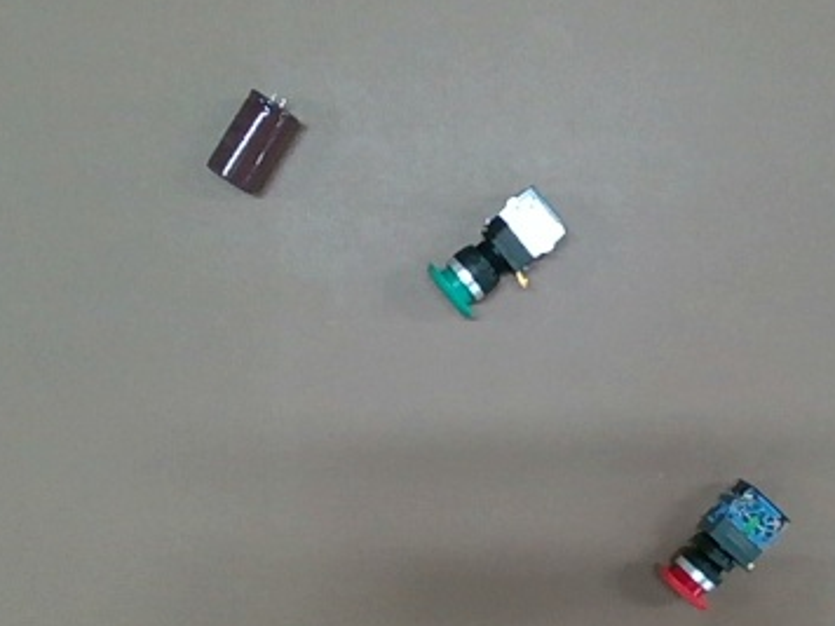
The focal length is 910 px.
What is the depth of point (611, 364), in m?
0.553
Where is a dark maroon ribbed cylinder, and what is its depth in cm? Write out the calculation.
Location: (245, 158)
Endpoints: (231, 181), (282, 99)
Apparent size = √((282 - 231)² + (181 - 99)²) = 97 px
Real size ≈ 5.4 cm
Distance from the camera = focal length × real size / apparent size = 910 × 5.4 / 97 = 50.7 cm
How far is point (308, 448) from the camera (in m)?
0.558
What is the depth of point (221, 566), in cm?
56.9
